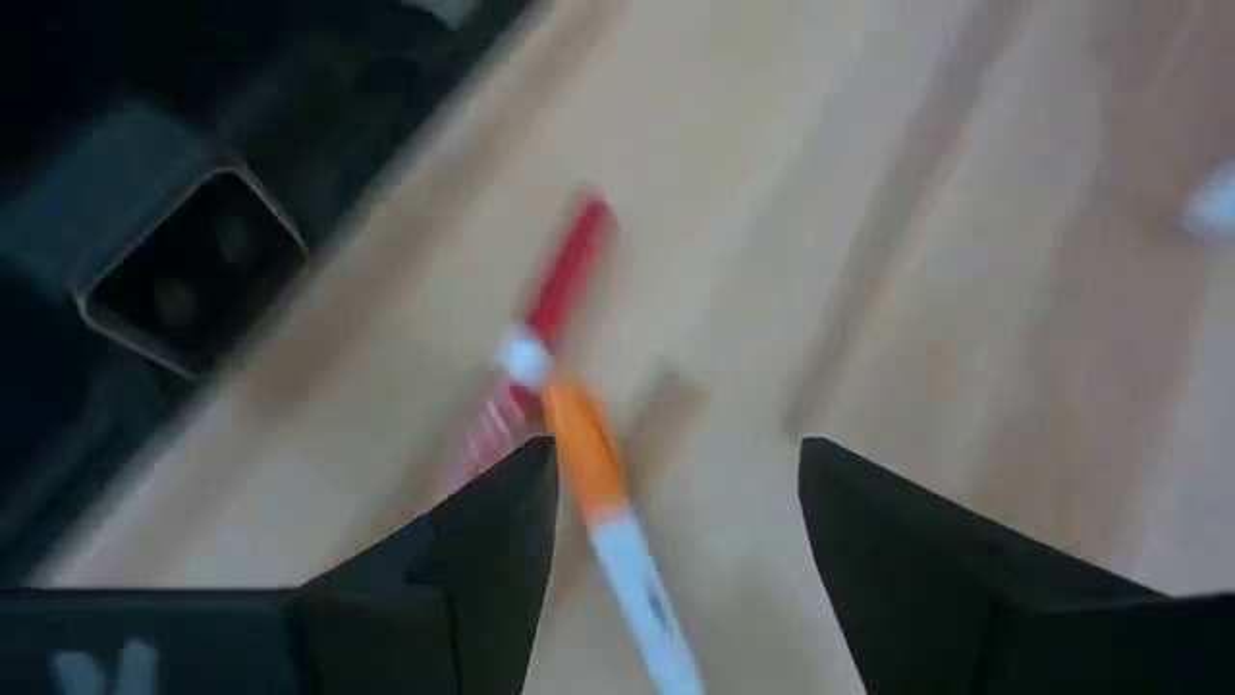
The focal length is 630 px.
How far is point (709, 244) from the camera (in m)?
0.180
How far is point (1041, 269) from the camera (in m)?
0.187
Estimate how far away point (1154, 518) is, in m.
0.168
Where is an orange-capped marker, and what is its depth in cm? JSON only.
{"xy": [589, 460], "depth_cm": 15.6}
